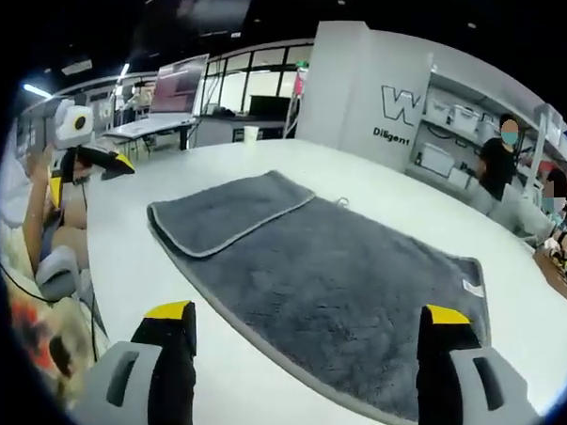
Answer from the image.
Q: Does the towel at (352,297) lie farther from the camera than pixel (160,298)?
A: yes
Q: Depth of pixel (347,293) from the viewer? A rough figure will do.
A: 0.21 m
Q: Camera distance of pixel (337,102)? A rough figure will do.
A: 2.40 m
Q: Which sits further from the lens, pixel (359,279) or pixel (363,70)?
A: pixel (363,70)
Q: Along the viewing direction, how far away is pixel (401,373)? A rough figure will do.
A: 0.12 m
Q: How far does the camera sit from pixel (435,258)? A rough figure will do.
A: 0.28 m
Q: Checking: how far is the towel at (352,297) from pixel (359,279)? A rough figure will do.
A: 0.03 m
